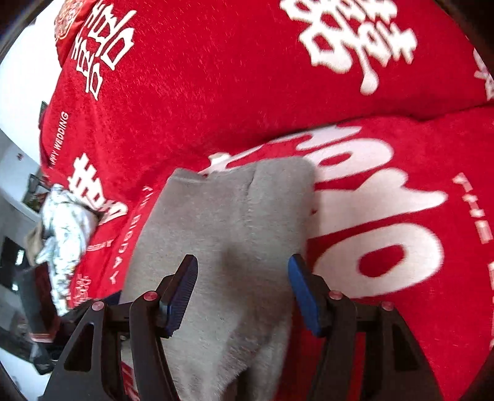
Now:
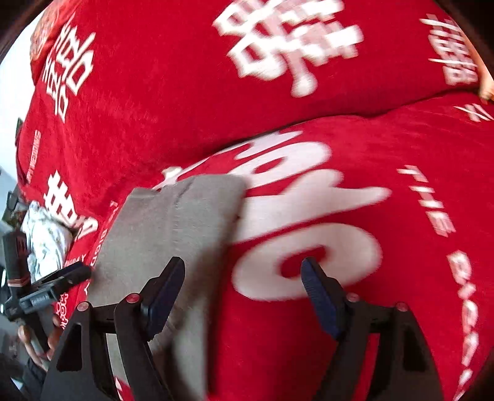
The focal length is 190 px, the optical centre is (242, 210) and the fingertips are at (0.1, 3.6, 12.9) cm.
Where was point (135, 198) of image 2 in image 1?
[179, 183]
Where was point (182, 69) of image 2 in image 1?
[245, 50]
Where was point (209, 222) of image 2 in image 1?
[285, 214]
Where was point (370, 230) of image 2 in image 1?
[434, 233]
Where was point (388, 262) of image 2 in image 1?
[449, 264]
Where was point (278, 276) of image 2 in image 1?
[358, 274]
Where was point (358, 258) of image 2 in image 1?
[426, 259]
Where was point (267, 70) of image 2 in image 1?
[337, 62]
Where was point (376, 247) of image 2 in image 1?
[440, 249]
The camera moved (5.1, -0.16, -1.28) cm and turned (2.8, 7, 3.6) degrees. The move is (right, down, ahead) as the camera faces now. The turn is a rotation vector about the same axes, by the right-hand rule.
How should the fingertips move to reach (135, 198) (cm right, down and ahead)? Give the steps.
Match in image 1: (179, 183)
Lens distortion: too large to triangulate
Estimated depth ≈ 28.6 cm
Right of the camera ≈ -18.2 cm
Down from the camera ≈ -2.0 cm
Offset = (right, down, depth) - fingertips = (-18.2, -2.0, 28.6) - (0.1, 3.6, 12.9) = (-18.3, -5.6, 15.7) cm
Would the fingertips close on that exact spot? no
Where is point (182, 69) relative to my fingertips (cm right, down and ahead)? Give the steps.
Match in image 1: (245, 50)
Lens distortion: too large to triangulate
Estimated depth ≈ 20.2 cm
Right of the camera ≈ -8.4 cm
Down from the camera ≈ -19.7 cm
Offset = (right, down, depth) - fingertips = (-8.4, -19.7, 20.2) - (0.1, 3.6, 12.9) = (-8.5, -23.3, 7.3) cm
Would the fingertips close on that exact spot? no
